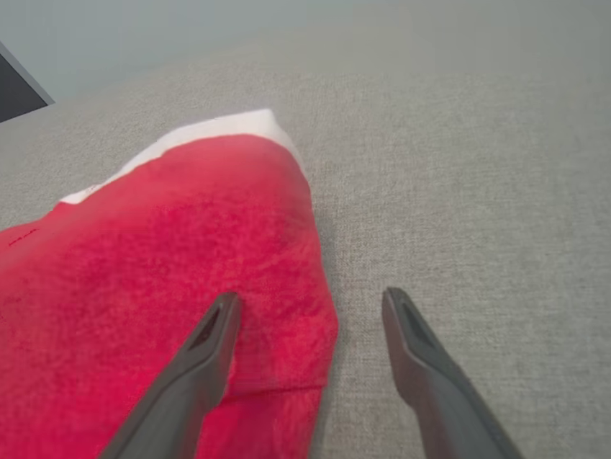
Query: Camera-to-spot at (537, 279) range? No need to be exact. Write numbers in words.
Result: one hundred twenty-two millimetres
Query: how far is the spot at (484, 259) from the spot at (538, 233) in real life
No need to be exact. Write numbers in words.
Result: twenty-two millimetres
Query: Any idea how far the spot at (537, 279) is from the spot at (455, 310)? No need to be exact. Write numbers in words.
Result: thirty millimetres
Query: Estimate the distance between the camera and the spot at (368, 312). No need to be exact. Write numbers in words.
Result: one hundred thirty-seven millimetres
Query: ok so the spot at (324, 212) and the spot at (484, 259), which one is further away from the camera in this shot
Result: the spot at (324, 212)
